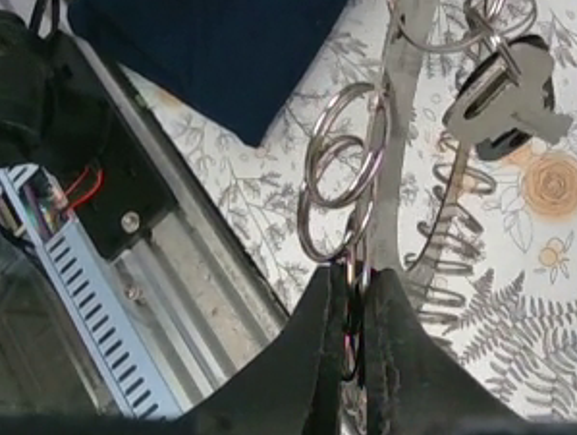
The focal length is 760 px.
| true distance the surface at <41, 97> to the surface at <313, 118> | 7.1 in |
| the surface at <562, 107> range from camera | 17.5 in |
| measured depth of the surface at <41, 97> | 20.1 in |
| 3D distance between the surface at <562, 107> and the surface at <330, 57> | 6.5 in |
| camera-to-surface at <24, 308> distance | 24.1 in |
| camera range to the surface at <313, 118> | 20.5 in |
